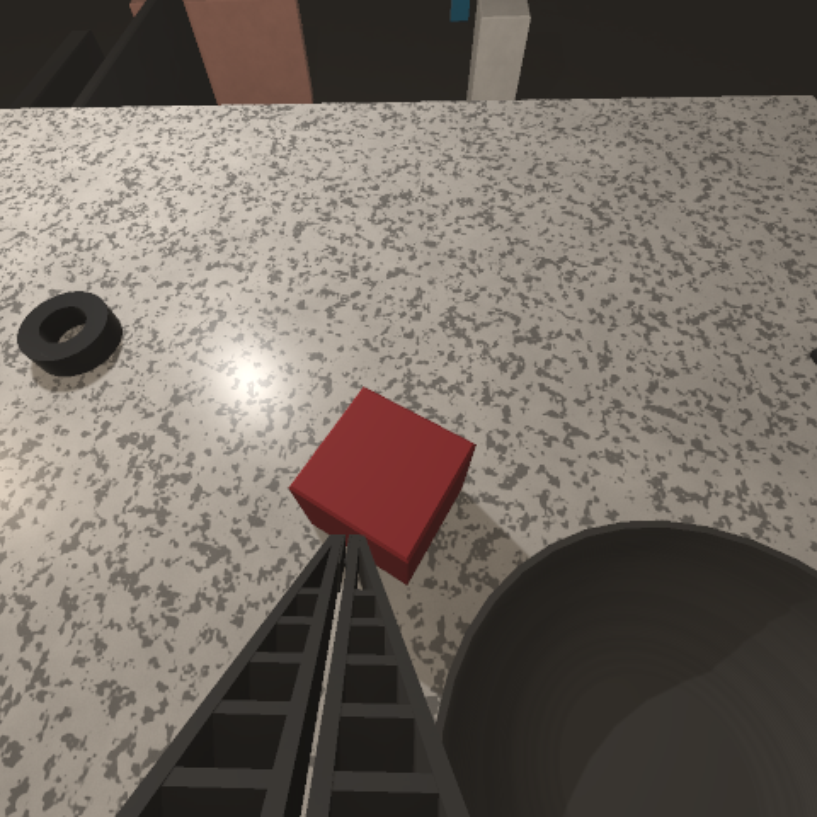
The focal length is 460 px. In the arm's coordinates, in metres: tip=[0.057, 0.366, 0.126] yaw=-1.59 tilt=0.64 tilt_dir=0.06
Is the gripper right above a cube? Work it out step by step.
Cube: pixel (385, 480)
Going straight down, the gripper lands at: (376, 607)
Offset right in the picture ~ 0.006 m
Offset up in the picture ~ 0.045 m
Picture right, in the arm's axes = (cos(yaw), sin(yaw)) = (cos(-1.59), sin(-1.59)) = (-0.019, -1.000)
Picture up, in the arm's axes = (-sin(yaw), cos(yaw)) = (1.000, -0.019)
Move = offset right * picture right + offset up * picture up = 0.006 * (-0.019, -1.000) + 0.045 * (1.000, -0.019) = (0.045, -0.007) m
Target = tip + move = (0.057, 0.366) + (0.045, -0.007) = (0.102, 0.359) m
Distance to move = sqrt(0.045**2 + (-0.007)**2) = 0.046 m
Lined up (within 0.02 m)? 0.046 >= 0.02, so no
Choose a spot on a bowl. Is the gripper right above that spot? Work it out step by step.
Bowl: pixel (681, 686)
Going straight down, the gripper lands at: (376, 607)
Offset right in the picture ~ 0.140 m
Offset up in the picture ~ -0.030 m
Picture right, in the arm's axes = (cos(yaw), sin(yaw)) = (cos(-1.59), sin(-1.59)) = (-0.019, -1.000)
Picture up, in the arm's axes = (-sin(yaw), cos(yaw)) = (1.000, -0.019)
Move = offset right * picture right + offset up * picture up = 0.140 * (-0.019, -1.000) + (-0.030) * (1.000, -0.019) = (-0.033, -0.139) m
Target = tip + move = (0.057, 0.366) + (-0.033, -0.139) = (0.024, 0.227) m
Distance to move = sqrt((-0.033)**2 + (-0.139)**2) = 0.143 m
Lined up (within 0.02 m)? 0.143 >= 0.02, so no
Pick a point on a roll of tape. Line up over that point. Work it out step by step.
Roll of tape: pixel (58, 324)
Going straight down, the gripper lands at: (376, 607)
Offset right in the picture ~ -0.231 m
Offset up in the picture ~ 0.182 m
Picture right, in the arm's axes = (cos(yaw), sin(yaw)) = (cos(-1.59), sin(-1.59)) = (-0.019, -1.000)
Picture up, in the arm's axes = (-sin(yaw), cos(yaw)) = (1.000, -0.019)
Move = offset right * picture right + offset up * picture up = -0.231 * (-0.019, -1.000) + 0.182 * (1.000, -0.019) = (0.186, 0.228) m
Target = tip + move = (0.057, 0.366) + (0.186, 0.228) = (0.243, 0.594) m
Distance to move = sqrt(0.186**2 + 0.228**2) = 0.294 m
Lined up before moving (within 0.02 m)? 0.294 >= 0.02, so no
